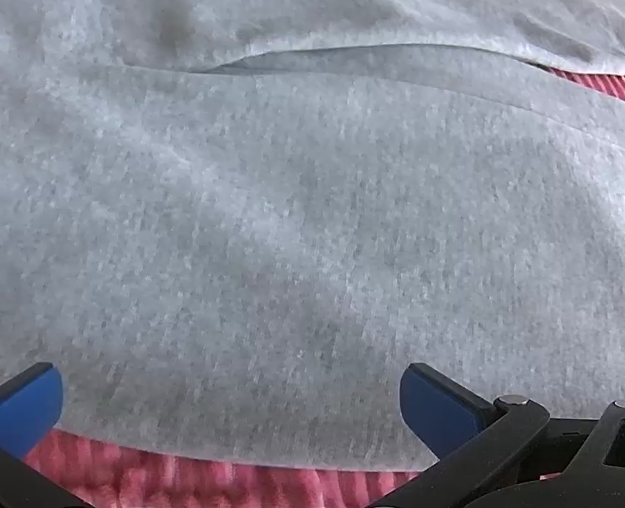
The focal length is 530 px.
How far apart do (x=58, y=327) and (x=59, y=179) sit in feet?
0.26

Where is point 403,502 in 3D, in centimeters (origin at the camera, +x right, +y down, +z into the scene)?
(1.4, 3.5, 6.8)

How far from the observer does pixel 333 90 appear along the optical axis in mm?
275

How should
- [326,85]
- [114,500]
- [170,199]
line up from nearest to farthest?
[114,500]
[170,199]
[326,85]

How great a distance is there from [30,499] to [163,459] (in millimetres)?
132

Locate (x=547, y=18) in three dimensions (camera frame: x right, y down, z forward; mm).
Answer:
(191, -179, 352)

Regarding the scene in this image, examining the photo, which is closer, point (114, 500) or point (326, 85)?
point (114, 500)

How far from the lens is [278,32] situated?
11.07 inches

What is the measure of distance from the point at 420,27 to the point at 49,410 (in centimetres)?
28.2

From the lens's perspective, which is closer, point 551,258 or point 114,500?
point 114,500

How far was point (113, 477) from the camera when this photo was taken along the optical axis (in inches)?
6.91

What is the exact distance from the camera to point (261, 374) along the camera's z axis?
202 millimetres

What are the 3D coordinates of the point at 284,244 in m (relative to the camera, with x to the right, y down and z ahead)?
(-0.012, -0.004, 0.229)

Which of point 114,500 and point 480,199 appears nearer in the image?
point 114,500

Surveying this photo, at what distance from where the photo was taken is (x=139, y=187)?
0.23 metres

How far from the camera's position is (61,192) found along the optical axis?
0.23 m

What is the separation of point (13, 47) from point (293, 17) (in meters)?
0.17

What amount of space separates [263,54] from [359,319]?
16.0cm

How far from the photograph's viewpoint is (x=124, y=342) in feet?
0.65

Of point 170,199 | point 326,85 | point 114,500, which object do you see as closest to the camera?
point 114,500

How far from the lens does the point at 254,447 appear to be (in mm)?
188

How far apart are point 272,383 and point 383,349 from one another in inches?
1.91

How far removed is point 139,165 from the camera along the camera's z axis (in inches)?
9.43
